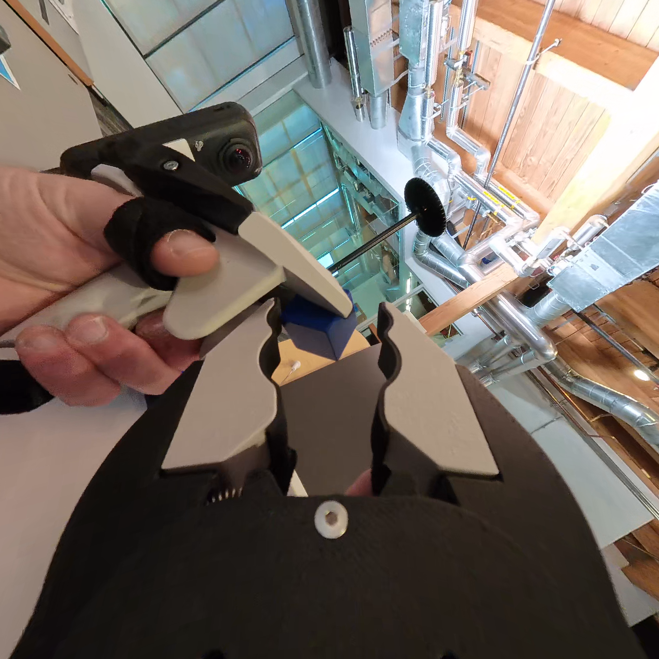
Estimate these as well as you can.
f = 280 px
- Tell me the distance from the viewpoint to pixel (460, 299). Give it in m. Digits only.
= 2.66
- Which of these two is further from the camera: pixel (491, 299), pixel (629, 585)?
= pixel (629, 585)
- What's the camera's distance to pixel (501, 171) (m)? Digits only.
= 3.03
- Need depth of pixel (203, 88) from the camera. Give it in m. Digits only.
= 4.02
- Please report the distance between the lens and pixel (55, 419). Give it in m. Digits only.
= 0.29
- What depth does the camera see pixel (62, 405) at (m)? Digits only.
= 0.30
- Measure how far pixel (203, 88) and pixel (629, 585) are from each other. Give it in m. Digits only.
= 10.63
